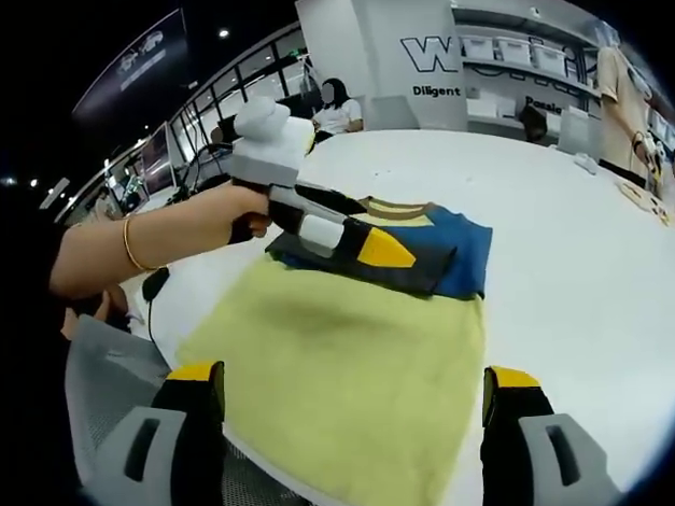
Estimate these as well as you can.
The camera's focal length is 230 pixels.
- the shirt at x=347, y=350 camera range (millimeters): 218
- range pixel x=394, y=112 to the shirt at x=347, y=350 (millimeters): 2118
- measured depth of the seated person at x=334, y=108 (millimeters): 1723
